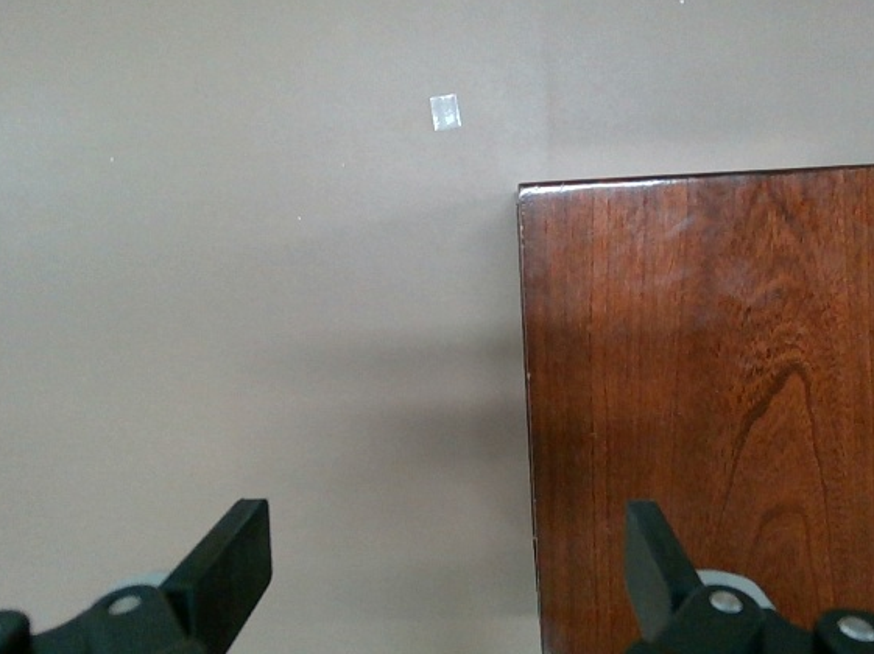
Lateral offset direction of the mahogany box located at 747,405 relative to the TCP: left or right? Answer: right
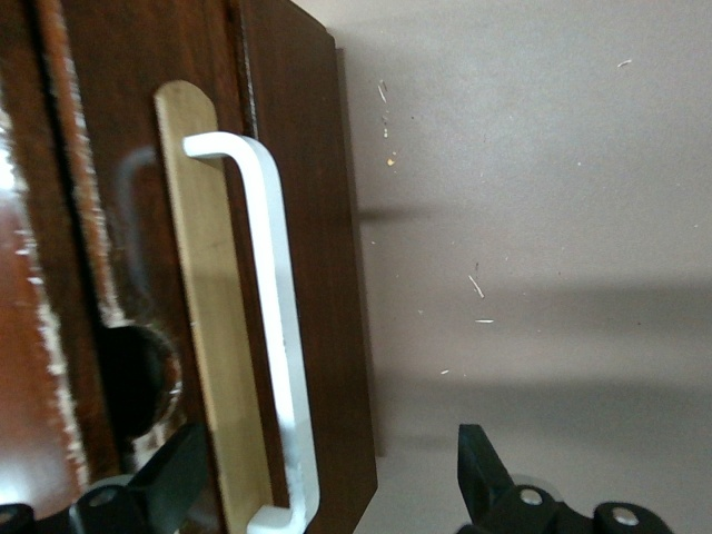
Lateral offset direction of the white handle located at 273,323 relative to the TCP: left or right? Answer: left
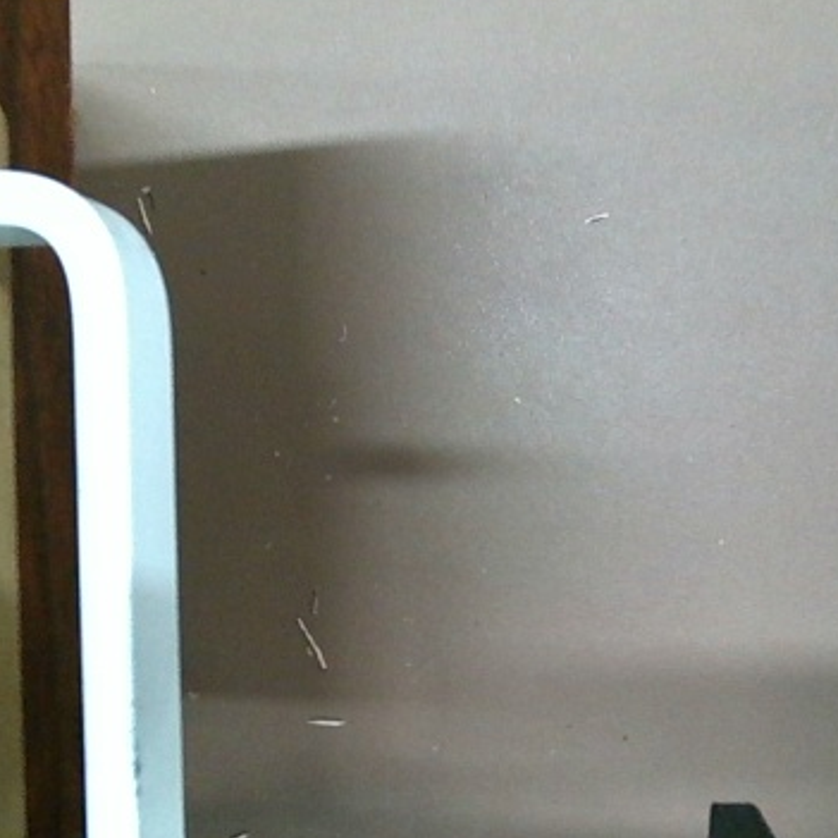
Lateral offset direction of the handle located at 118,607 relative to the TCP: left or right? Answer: left
